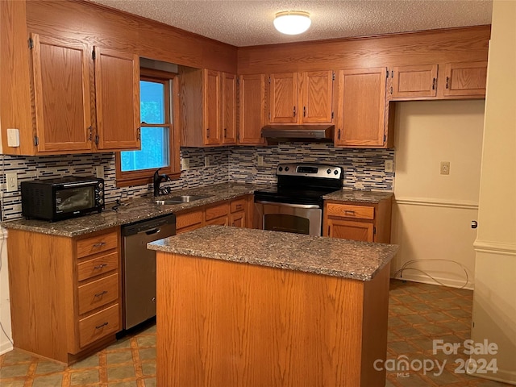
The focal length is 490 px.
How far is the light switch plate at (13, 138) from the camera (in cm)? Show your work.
Edge pixels: (12, 128), (13, 147)
Real span ≈ 11.7 cm
Span in the image = √((13 - 12)² + (147 - 128)²) = 19 px
Depth = focal length · real span / span in the image = 490 · 11.7 / 19 = 301.7 cm
